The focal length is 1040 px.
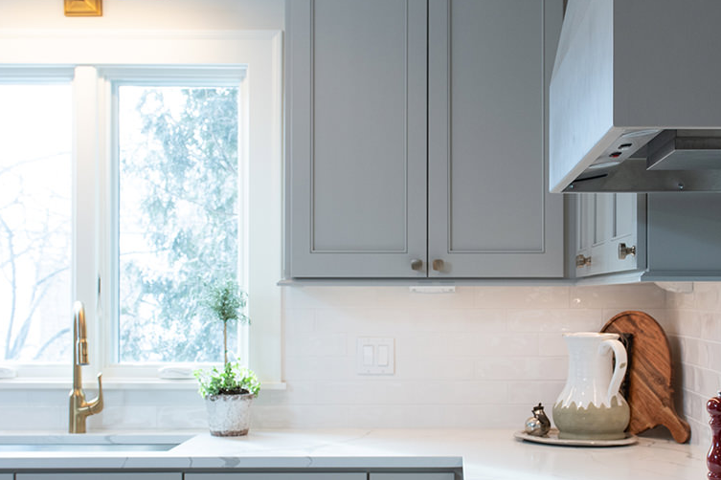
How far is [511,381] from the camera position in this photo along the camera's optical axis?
10.5 feet

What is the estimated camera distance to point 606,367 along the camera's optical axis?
2843 millimetres

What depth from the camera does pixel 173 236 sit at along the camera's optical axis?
3386 mm

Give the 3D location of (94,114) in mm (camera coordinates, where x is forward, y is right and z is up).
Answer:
(3365, -828, 387)

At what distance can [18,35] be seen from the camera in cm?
337

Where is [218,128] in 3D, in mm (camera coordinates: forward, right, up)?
(3404, -448, 350)

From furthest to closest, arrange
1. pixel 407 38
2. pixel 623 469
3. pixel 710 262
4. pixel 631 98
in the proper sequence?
1. pixel 407 38
2. pixel 623 469
3. pixel 710 262
4. pixel 631 98

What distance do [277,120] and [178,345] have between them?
30.7 inches

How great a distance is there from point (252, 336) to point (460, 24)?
1.14m

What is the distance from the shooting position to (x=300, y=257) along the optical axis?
297 centimetres

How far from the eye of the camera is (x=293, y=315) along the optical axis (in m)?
3.29

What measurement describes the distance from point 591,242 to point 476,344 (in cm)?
72

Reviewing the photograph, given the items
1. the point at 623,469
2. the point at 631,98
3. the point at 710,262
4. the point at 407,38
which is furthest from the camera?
the point at 407,38

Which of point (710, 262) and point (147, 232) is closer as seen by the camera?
point (710, 262)

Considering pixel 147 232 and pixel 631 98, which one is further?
pixel 147 232

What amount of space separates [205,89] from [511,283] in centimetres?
119

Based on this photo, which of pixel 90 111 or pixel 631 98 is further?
pixel 90 111

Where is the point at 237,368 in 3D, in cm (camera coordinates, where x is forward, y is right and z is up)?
(318, -37, -40)

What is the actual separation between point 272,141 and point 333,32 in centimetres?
45

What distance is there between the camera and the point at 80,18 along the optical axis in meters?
3.38

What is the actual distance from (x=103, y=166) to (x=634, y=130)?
91.8 inches

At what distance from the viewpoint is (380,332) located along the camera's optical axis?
327cm

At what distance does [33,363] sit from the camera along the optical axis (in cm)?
336
